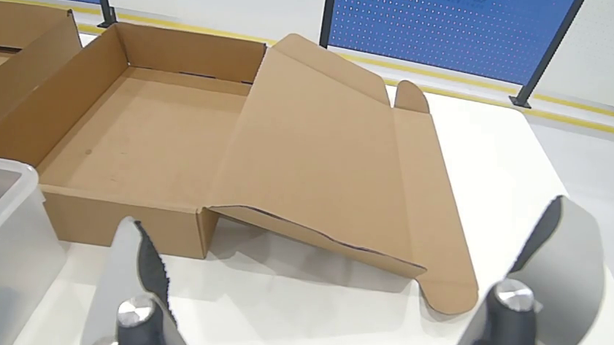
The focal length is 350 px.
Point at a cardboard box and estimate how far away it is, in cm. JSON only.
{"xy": [155, 127], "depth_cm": 42.7}
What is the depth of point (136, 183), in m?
0.362
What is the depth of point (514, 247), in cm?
38.2
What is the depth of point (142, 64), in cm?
50.9
